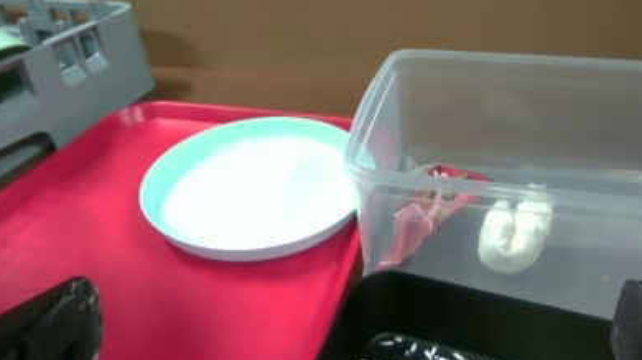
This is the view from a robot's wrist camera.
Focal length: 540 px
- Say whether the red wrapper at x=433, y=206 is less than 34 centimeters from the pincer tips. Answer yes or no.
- Yes.
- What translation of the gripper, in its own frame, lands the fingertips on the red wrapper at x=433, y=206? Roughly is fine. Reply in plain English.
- The TCP reaches the red wrapper at x=433, y=206 after a tool-frame translation of 4 centimeters right, 9 centimeters down and 16 centimeters forward.
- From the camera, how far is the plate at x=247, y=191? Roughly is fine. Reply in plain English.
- The camera sees the plate at x=247, y=191 at a depth of 44 centimeters.
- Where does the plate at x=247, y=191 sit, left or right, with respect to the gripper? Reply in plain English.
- Relative to the end effector, the plate at x=247, y=191 falls on the left.
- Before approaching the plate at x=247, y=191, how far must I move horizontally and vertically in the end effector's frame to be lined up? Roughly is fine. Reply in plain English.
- The sideways and vertical offset from the gripper's axis to the plate at x=247, y=191 is 9 centimeters left and 17 centimeters down.
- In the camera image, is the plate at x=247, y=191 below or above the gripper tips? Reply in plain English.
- The plate at x=247, y=191 appears above the gripper tips in the camera image.
